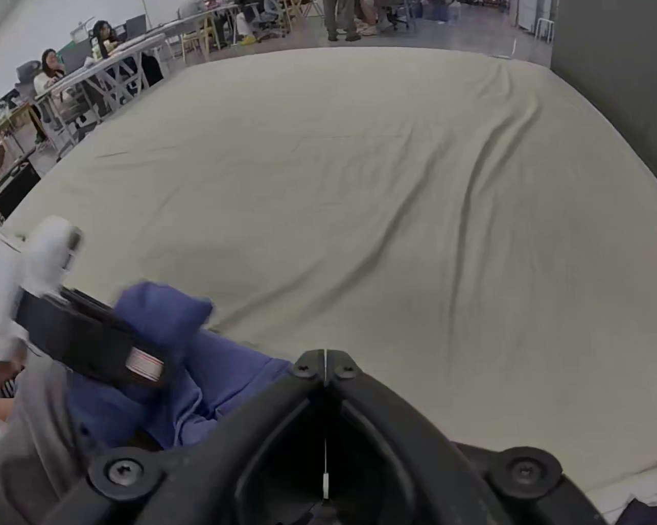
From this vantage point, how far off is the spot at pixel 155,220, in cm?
About 47.7 cm.
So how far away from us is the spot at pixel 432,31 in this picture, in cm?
About 336.7 cm.
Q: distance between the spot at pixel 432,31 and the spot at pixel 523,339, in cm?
About 499.2 cm.
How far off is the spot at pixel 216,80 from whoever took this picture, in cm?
About 97.2 cm.
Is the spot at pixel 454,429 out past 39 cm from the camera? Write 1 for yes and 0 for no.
0
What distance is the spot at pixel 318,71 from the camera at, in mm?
About 874 mm.
